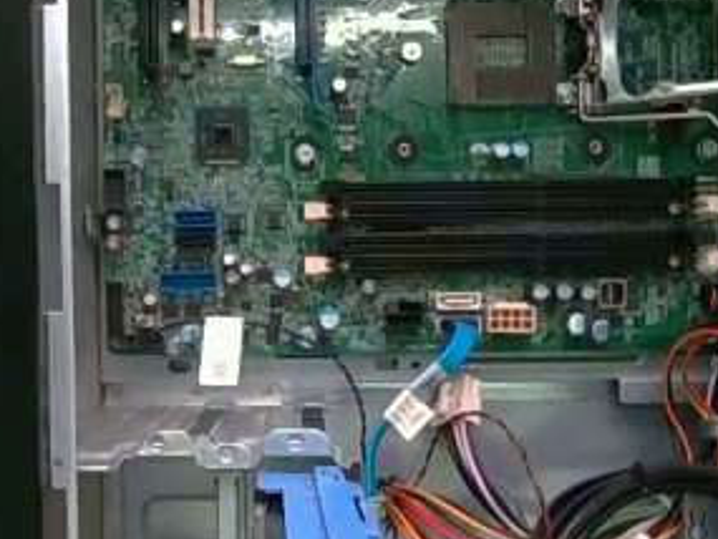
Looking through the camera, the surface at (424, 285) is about 39.8 cm away.
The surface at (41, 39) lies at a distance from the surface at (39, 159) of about 3.0 cm.
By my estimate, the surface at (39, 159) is 24.0 cm from the camera.
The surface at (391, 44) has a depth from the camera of 40.1 cm.
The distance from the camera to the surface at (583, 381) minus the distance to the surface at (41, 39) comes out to 17.1 cm.
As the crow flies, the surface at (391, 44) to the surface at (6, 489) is 24.1 cm.
